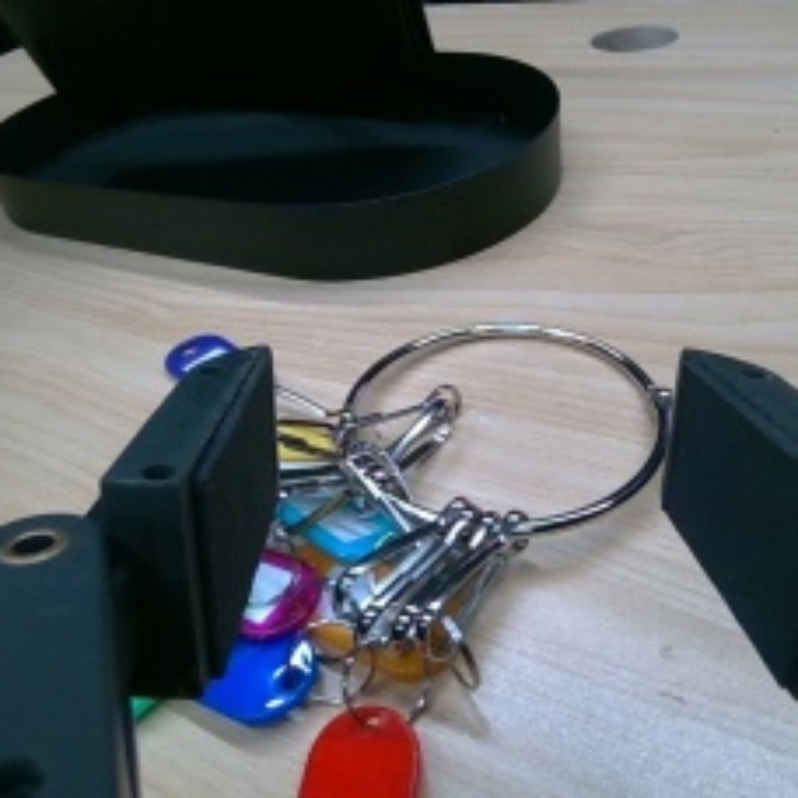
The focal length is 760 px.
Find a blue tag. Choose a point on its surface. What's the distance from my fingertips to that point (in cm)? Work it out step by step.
Where the fingertips would meet: pixel (471, 436), depth ≈ 11.2 cm
Blue tag: pixel (267, 684), depth ≈ 14.8 cm
Ahead = object depth - fingertip depth = 14.8 - 11.2 = 3.6 cm
Right of the fingertips ≈ -3.7 cm
Down from the fingertips ≈ 5.1 cm
Distance = √(ahead² + right² + down²) = √(3.6² + (-3.7)² + 5.1²) = 7.3 cm
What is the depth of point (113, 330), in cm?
27.2
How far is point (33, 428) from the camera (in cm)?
23.4
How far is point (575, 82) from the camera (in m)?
0.401
